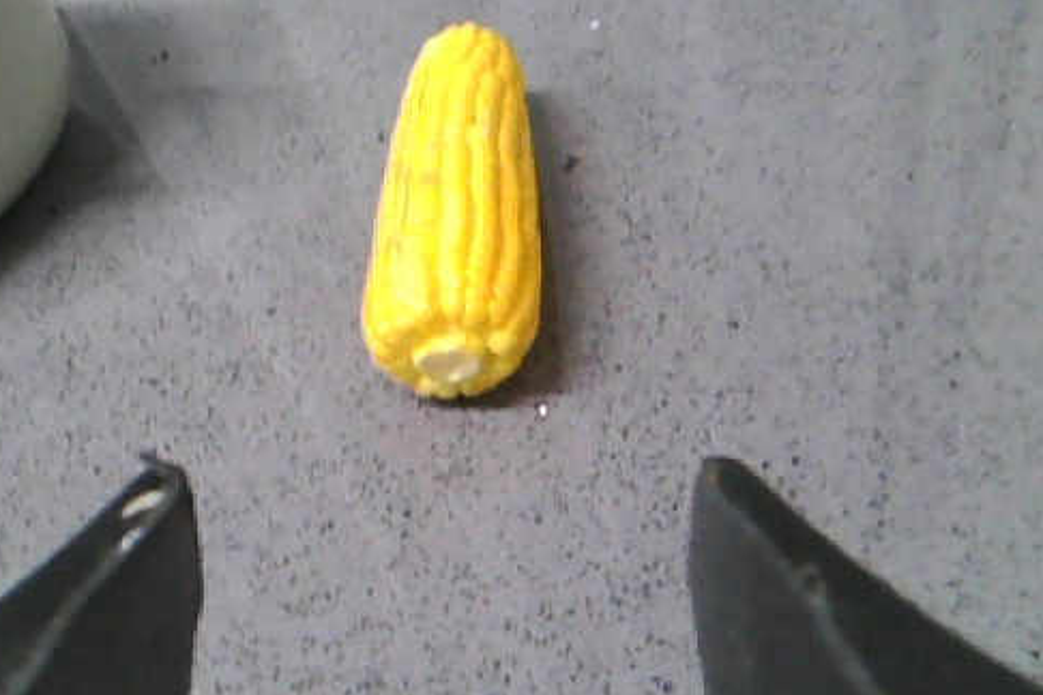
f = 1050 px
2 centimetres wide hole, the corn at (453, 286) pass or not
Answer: no
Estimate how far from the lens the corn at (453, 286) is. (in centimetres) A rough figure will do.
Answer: It's about 28 centimetres away.
